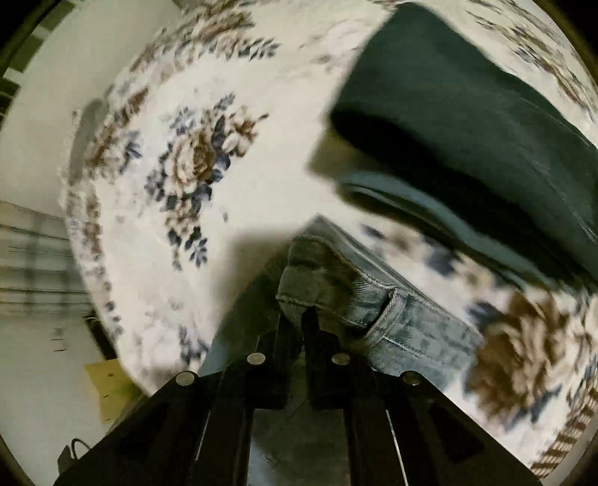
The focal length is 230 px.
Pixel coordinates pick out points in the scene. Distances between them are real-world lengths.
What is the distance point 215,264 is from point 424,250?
222 mm

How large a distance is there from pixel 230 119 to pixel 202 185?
0.344ft

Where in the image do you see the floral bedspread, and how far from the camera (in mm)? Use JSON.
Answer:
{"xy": [194, 157], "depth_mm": 287}

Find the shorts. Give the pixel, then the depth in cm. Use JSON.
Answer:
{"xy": [374, 299], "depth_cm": 13.0}

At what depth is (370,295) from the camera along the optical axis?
130 mm

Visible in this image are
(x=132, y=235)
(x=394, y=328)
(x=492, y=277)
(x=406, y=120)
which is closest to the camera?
(x=406, y=120)

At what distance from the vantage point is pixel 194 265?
268mm

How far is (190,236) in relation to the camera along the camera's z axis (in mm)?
274

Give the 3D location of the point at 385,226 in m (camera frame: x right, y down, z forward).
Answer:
(0.081, -0.024, 0.197)

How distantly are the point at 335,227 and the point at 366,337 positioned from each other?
0.10 metres

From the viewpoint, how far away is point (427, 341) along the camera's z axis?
0.442ft

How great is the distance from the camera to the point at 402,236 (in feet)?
0.63

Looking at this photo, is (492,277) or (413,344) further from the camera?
(492,277)

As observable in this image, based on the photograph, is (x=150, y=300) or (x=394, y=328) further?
(x=150, y=300)

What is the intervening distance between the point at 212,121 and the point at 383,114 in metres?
0.27

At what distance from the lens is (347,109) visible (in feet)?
0.39

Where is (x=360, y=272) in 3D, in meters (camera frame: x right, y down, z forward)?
(0.038, 0.012, 0.131)

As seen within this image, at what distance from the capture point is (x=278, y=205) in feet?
0.77

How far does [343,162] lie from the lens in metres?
0.22
